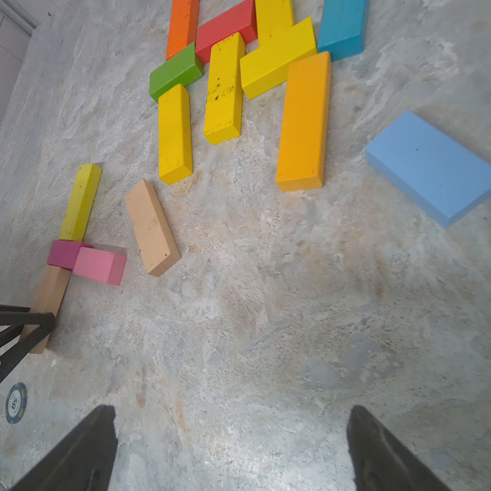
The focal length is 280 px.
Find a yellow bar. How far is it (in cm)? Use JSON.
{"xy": [224, 93], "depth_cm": 23.8}
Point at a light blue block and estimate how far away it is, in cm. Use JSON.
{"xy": [442, 176], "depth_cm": 14.2}
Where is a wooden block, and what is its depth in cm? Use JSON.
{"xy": [159, 251], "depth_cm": 23.7}
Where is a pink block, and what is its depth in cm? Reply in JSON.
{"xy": [99, 264], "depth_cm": 27.5}
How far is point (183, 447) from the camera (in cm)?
19.9
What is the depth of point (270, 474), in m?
0.166
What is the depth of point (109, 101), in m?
0.371
